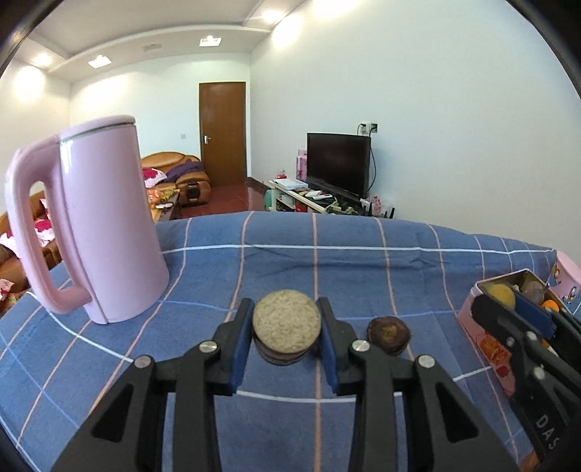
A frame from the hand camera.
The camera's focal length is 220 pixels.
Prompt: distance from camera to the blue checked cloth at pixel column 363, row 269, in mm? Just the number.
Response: 253

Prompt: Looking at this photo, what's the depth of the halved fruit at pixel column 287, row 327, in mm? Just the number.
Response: 94

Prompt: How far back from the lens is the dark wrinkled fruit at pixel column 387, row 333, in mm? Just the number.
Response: 169

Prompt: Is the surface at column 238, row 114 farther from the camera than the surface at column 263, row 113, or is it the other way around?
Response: surface at column 238, row 114

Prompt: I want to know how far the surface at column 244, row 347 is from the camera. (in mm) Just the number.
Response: 86

